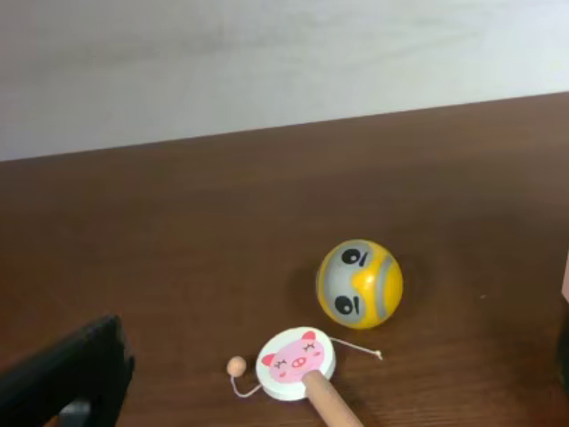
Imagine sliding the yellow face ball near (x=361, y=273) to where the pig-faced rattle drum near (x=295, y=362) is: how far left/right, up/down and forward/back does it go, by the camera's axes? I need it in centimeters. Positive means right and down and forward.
-4.1, +5.6, -0.1
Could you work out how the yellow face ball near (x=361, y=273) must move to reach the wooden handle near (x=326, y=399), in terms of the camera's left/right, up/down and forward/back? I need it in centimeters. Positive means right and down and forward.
-2.0, +6.6, -2.6
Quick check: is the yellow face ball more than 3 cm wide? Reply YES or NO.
YES
